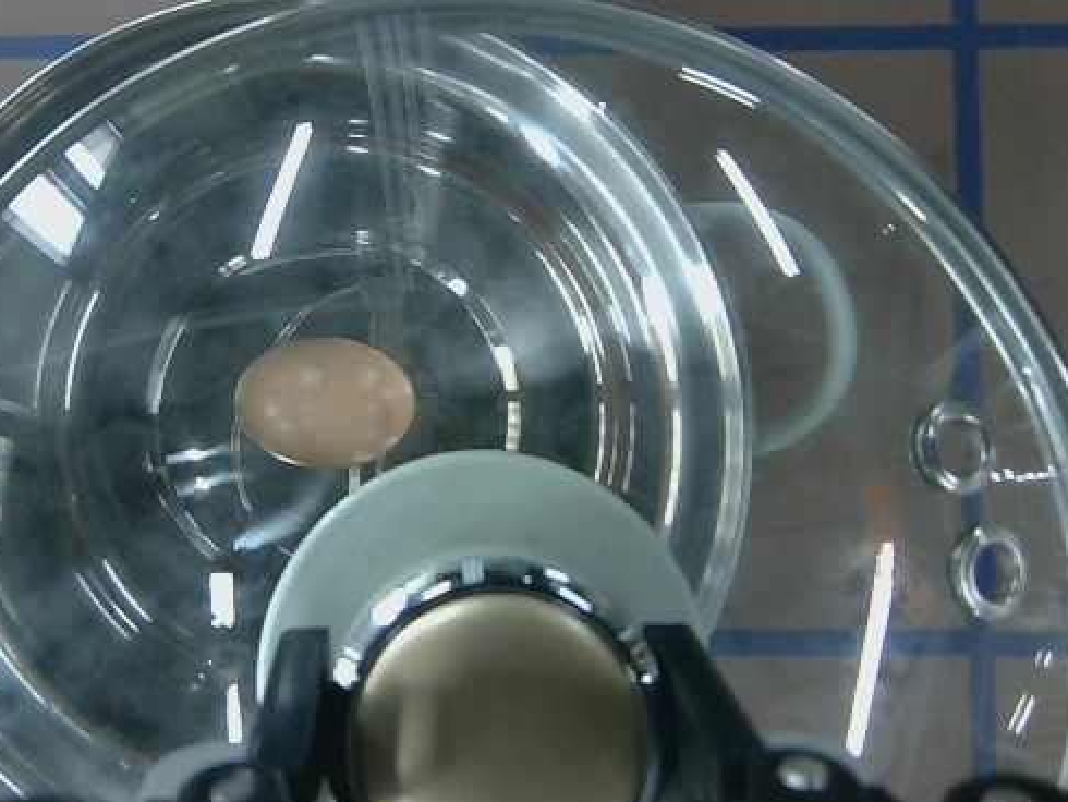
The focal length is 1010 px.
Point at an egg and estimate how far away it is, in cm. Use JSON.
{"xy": [319, 399], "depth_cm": 24.8}
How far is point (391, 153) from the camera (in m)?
0.24
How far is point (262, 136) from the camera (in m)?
0.23
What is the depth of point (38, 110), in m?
0.28
